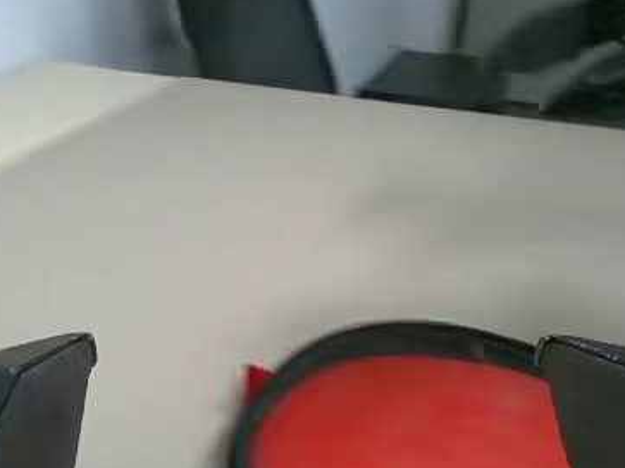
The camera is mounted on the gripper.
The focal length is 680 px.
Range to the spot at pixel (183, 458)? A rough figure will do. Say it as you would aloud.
thirty centimetres
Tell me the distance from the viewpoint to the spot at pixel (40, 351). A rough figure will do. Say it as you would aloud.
eight centimetres
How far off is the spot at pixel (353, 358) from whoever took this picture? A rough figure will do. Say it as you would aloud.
thirty-five centimetres
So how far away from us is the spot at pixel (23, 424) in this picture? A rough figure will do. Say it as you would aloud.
seven centimetres
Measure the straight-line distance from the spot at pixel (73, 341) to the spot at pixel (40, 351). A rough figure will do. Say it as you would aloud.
one centimetre
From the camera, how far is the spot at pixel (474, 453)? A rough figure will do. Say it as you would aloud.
twenty-nine centimetres
